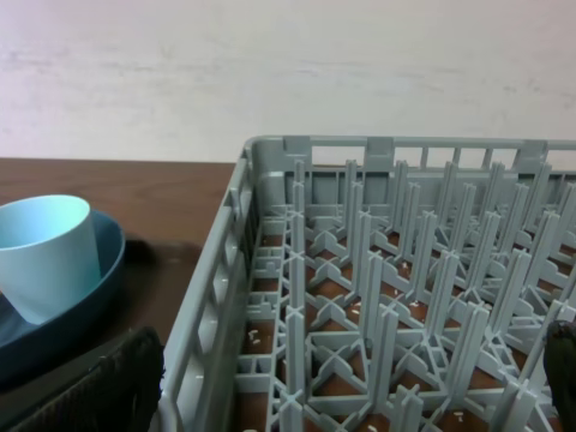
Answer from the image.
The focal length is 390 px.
Which direction in the image, down or up, should the blue plate at (x=7, y=343) be moved toward the light blue cup?
up

Would the light blue cup need to be nudged right or left to be horizontally centred in the image?
right

Should the gripper move right or left so that it ends up closer to the blue plate at (x=7, y=343)?
left

